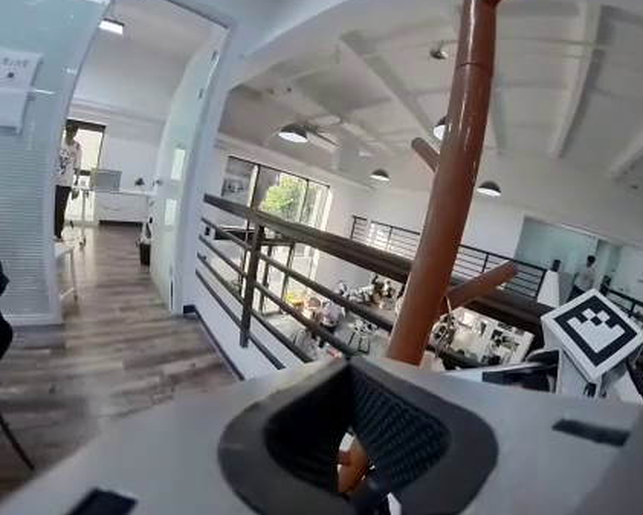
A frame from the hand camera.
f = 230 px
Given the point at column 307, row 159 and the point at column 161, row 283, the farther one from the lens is the point at column 307, row 159.
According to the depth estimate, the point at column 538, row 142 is 337 centimeters from the camera.
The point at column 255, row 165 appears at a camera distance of 490 centimeters.
